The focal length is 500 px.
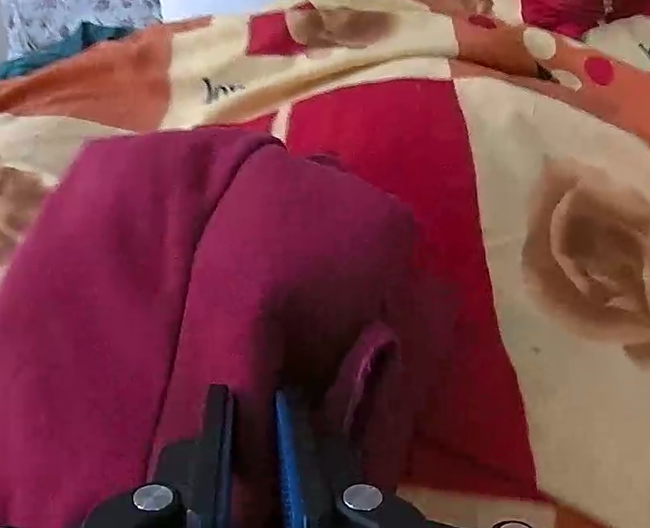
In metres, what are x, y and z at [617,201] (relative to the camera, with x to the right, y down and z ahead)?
(0.187, -0.039, 0.276)

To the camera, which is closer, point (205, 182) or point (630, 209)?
point (205, 182)

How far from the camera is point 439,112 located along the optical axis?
0.31m

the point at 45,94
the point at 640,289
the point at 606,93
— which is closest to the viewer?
the point at 640,289

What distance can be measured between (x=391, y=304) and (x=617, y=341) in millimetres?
142

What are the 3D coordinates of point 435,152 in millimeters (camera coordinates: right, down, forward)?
(68, -67, 291)

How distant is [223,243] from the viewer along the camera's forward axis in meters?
0.15

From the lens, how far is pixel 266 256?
142 millimetres

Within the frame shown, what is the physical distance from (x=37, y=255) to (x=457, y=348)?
0.18 m

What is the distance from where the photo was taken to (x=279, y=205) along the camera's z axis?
0.15 meters

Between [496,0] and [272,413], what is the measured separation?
25.03 inches

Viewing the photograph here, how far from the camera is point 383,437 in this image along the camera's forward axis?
0.13 meters

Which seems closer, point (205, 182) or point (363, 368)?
point (363, 368)

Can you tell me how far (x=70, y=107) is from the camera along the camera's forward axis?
424 mm

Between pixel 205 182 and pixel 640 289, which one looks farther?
pixel 640 289

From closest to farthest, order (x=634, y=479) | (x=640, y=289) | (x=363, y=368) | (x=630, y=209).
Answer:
(x=363, y=368) < (x=634, y=479) < (x=640, y=289) < (x=630, y=209)

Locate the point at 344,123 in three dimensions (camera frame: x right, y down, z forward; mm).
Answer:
(14, -92, 320)

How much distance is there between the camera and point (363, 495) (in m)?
0.08

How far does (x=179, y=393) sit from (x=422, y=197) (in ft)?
0.61

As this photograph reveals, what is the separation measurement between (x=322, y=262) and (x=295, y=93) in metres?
0.27

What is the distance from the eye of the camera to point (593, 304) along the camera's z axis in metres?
0.23

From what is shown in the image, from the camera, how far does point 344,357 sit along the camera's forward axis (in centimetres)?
13.2

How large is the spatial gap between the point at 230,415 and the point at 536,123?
285 millimetres
